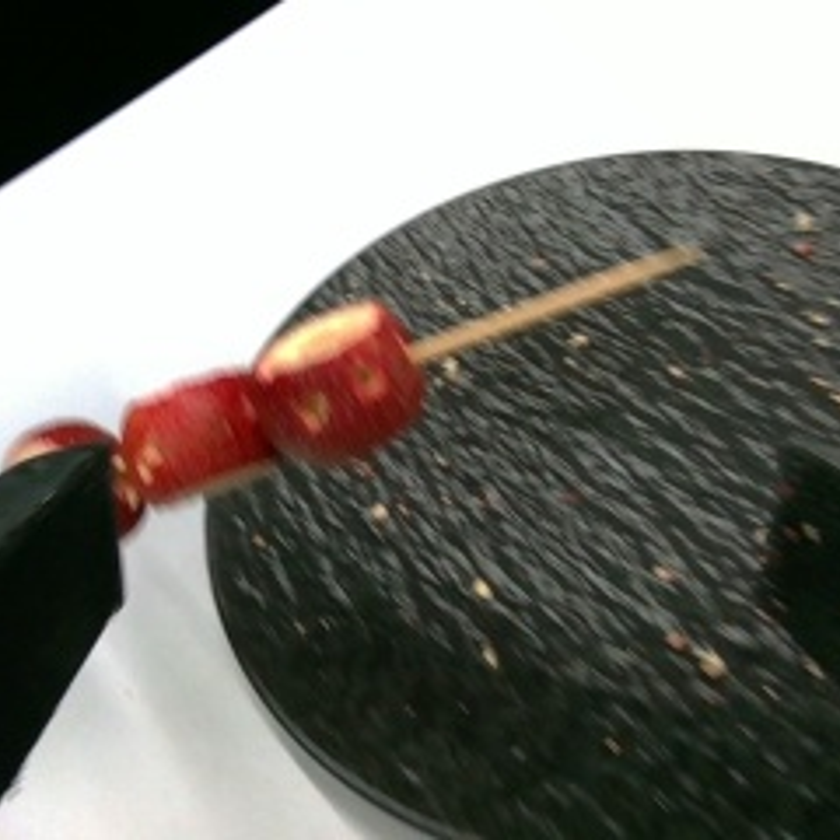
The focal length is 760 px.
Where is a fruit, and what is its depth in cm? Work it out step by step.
Position in the image: (337, 376)
Opposite edges: (262, 425), (406, 353)
Apparent size = sqrt((406 - 262)^2 + (425 - 353)^2) = 161 px
Real size ≈ 3.0 cm
Distance from the camera = focal length * real size / apparent size = 760 * 3.0 / 161 = 14.2 cm
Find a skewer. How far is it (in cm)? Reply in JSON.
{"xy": [621, 278], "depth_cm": 22.5}
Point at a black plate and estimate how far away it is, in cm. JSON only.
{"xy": [453, 628], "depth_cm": 17.3}
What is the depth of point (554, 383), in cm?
21.2
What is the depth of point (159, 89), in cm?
48.9
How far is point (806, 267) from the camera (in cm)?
20.2
